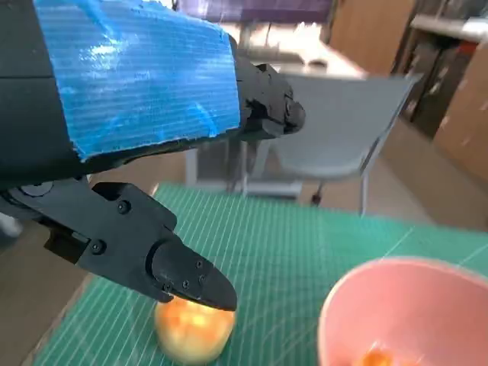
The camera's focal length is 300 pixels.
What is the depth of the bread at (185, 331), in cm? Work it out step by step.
Actual size ≈ 6.3 cm
Edges: (156, 323), (226, 342)
Apparent size = √((226 − 156)² + (342 − 323)²) = 73 px
Distance = focal length × actual size ÷ apparent size = 300 × 6.3 ÷ 73 = 25.9 cm
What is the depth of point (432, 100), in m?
2.29
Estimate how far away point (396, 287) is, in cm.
27.1
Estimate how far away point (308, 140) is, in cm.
94.5
